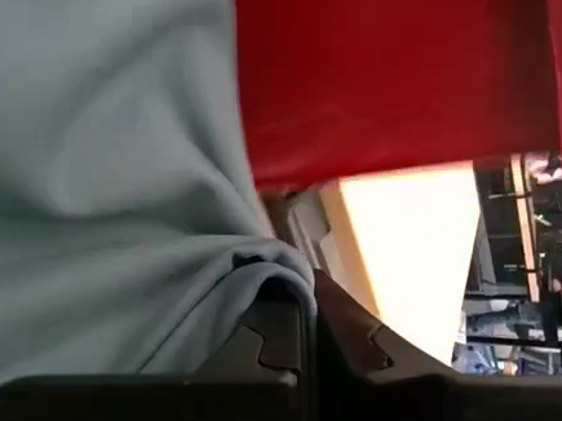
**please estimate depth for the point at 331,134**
Somewhere near 171mm.

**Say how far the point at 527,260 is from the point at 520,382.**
Straight line: 3643mm.

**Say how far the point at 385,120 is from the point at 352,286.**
roughly 313mm

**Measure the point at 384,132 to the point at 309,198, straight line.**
Straight line: 235mm.

